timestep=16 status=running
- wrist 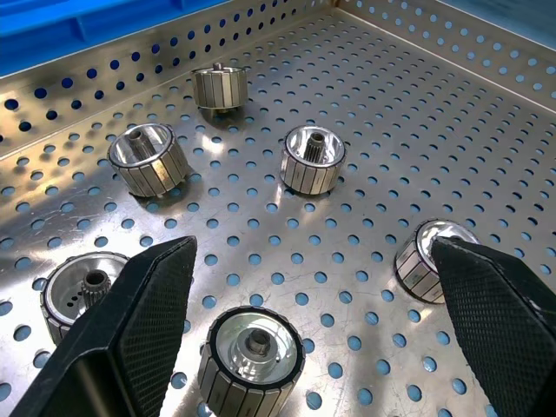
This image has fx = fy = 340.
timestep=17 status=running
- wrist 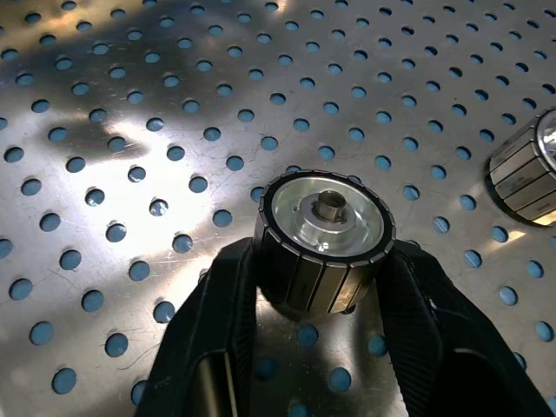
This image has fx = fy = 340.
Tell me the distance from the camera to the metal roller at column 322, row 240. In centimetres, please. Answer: It's 8.3 centimeters away.
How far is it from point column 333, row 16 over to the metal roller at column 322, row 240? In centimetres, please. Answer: roughly 12.4 centimeters
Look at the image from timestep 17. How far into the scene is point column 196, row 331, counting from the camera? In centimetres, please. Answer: Somewhere near 6.2 centimeters.
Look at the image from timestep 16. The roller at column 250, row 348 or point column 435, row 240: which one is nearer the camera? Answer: Point column 435, row 240 is in front.
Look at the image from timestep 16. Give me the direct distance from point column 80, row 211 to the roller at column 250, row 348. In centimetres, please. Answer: Roughly 11.5 centimeters in a straight line.
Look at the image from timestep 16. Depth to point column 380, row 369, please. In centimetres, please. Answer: Its depth is about 14.8 centimeters.
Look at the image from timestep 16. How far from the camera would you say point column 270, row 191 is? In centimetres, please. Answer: 20.0 centimeters, roughly.
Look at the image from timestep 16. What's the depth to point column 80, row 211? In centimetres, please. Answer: Around 17.5 centimeters.
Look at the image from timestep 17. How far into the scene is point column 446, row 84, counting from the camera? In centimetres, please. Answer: The depth is 14.6 centimeters.
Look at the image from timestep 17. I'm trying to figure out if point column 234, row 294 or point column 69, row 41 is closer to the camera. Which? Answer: Should be point column 234, row 294.
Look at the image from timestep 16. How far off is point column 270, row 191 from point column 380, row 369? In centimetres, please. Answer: About 10.7 centimeters, straight-line.
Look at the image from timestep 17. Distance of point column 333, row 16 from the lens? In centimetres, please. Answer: About 15.8 centimeters.
